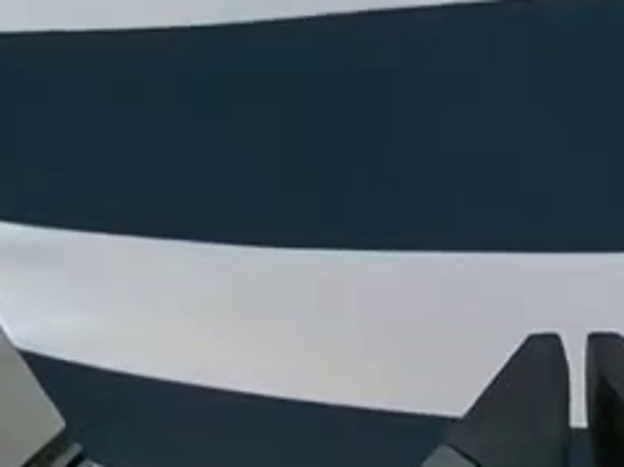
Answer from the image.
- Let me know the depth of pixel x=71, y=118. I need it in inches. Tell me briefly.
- Roughly 9.6 inches.
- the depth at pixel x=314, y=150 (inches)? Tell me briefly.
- About 8.4 inches from the camera.
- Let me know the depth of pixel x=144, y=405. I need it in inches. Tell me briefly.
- I'd estimate 12.4 inches.
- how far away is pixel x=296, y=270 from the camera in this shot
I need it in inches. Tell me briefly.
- Roughly 9.5 inches from the viewpoint.
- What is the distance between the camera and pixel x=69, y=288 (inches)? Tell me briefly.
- Depth: 11.5 inches.
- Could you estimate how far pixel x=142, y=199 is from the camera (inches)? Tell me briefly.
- About 9.9 inches from the camera.
